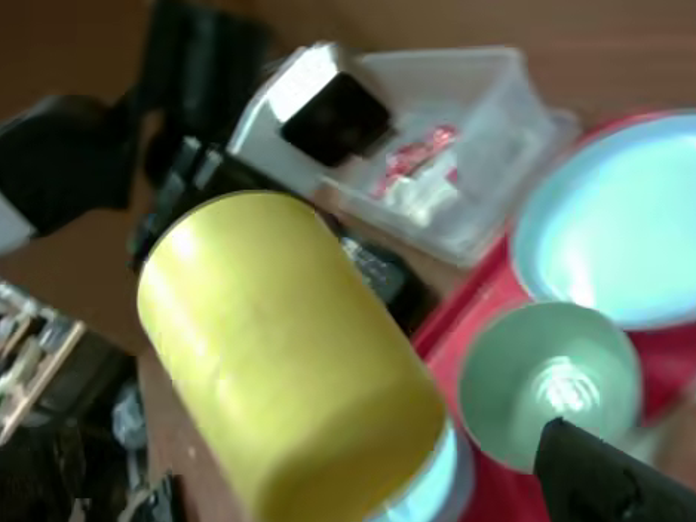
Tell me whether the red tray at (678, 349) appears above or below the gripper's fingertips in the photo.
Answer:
above
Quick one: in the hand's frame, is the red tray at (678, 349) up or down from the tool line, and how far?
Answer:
down 11 centimetres
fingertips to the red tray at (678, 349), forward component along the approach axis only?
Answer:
approximately 19 centimetres
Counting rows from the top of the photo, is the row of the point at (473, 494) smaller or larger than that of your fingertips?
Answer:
larger
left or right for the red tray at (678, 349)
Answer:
right
